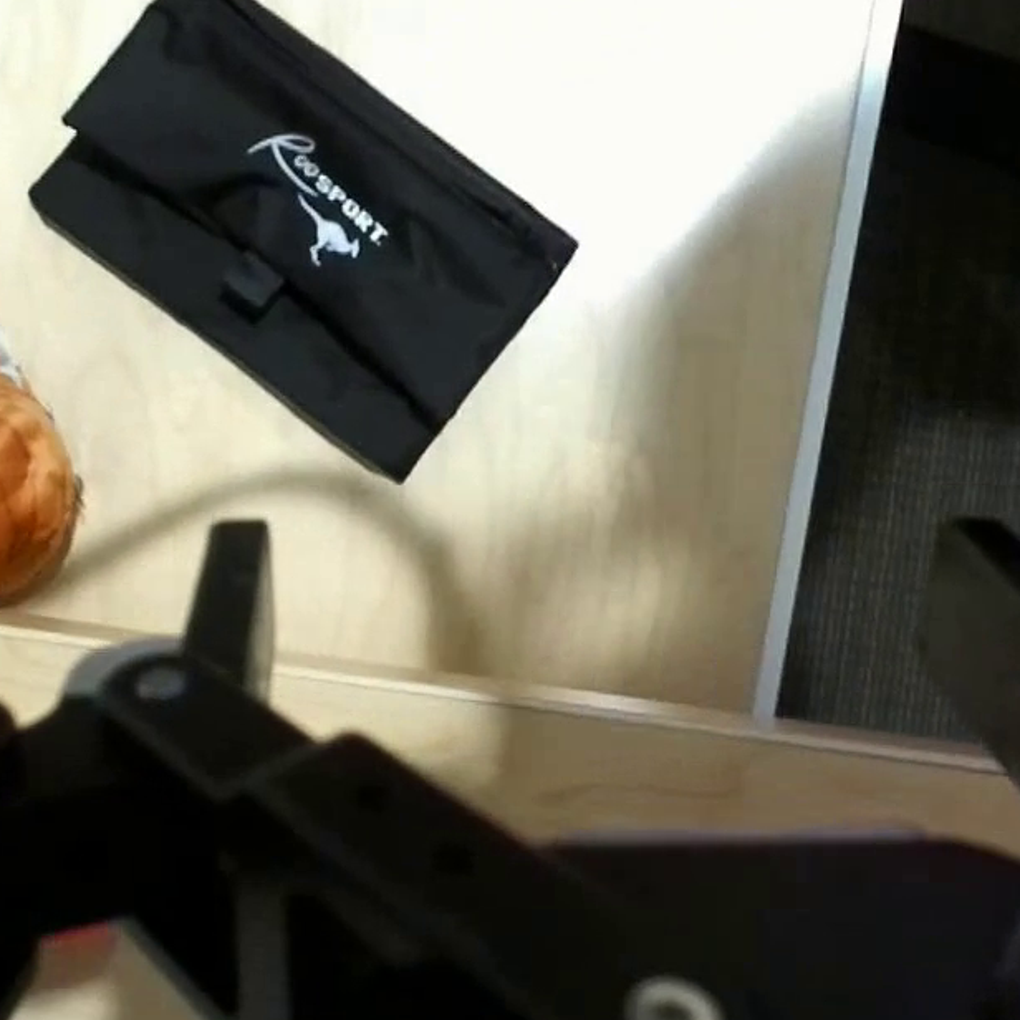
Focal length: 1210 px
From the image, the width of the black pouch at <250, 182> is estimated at 10.2 cm.
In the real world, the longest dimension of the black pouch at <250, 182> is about 16.2 cm.
